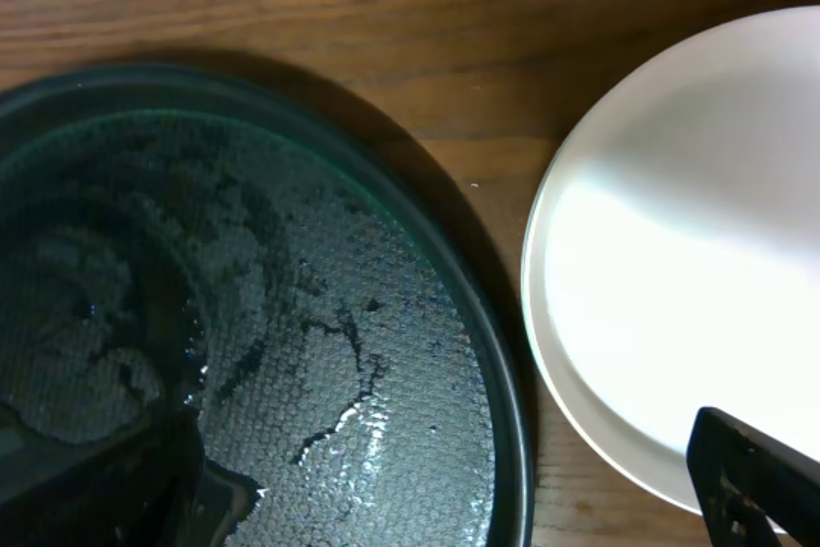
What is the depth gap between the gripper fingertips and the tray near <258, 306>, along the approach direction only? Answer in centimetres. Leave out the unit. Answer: 13.2
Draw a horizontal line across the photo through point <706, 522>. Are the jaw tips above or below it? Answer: above
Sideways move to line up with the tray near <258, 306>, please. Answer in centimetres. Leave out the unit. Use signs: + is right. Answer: -8.4
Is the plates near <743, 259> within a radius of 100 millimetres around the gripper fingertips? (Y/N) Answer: N
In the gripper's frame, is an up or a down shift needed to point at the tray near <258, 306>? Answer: down
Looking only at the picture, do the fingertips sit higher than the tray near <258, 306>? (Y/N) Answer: N
